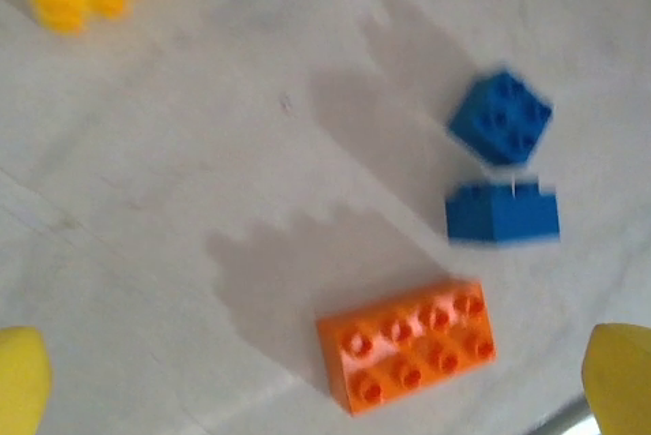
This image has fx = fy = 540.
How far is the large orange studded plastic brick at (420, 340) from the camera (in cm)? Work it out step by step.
Real size: about 6.5 cm
Opposite edges: (327, 370), (488, 320)
Size in pixels = sqrt((488 - 327)^2 + (370 - 320)^2) = 169 px
Depth = focal length * real size / size in pixels = 540 * 6.5 / 169 = 20.8 cm
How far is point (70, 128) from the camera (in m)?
0.185
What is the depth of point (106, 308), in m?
0.182
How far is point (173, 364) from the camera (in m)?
0.187
